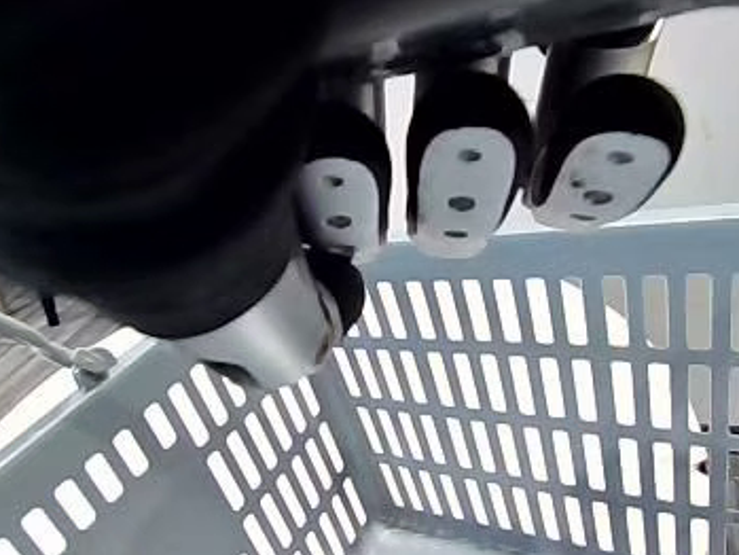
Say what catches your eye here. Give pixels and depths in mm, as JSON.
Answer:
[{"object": "slotted basket wall", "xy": [583, 376], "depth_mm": 269}]

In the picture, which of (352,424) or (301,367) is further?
(352,424)

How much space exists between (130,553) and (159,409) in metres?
0.055

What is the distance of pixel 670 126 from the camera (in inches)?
3.76

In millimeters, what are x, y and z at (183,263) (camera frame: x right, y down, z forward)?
(-21, -2, 71)

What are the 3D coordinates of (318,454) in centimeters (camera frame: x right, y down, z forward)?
(-2.7, 9.4, 33.8)

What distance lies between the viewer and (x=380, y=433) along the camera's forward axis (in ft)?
1.108

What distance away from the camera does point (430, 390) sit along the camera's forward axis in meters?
0.309

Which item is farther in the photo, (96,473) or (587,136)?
(96,473)

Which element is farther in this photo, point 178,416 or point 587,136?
point 178,416

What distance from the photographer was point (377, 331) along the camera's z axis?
0.995 feet

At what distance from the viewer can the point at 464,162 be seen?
3.72 inches

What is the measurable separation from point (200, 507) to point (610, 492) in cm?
18.2

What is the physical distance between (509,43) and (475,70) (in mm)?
19

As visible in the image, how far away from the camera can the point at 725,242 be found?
0.745ft

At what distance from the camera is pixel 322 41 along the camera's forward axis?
6.4cm

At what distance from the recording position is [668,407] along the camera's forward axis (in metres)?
0.262

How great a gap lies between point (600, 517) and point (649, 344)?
3.90 inches
